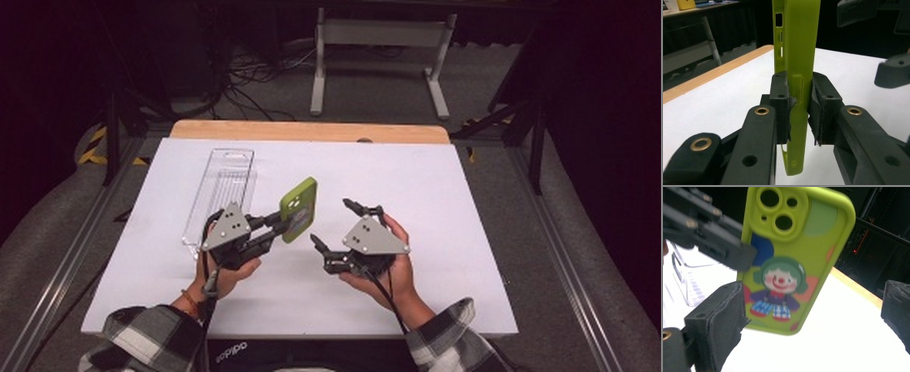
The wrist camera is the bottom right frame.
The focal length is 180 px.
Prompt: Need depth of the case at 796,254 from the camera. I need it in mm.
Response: 142

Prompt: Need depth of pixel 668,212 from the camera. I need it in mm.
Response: 124

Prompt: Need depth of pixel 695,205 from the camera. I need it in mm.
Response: 154

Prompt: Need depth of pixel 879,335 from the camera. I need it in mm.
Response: 339

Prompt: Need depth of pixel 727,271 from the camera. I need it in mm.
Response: 376

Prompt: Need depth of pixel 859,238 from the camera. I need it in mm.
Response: 1858

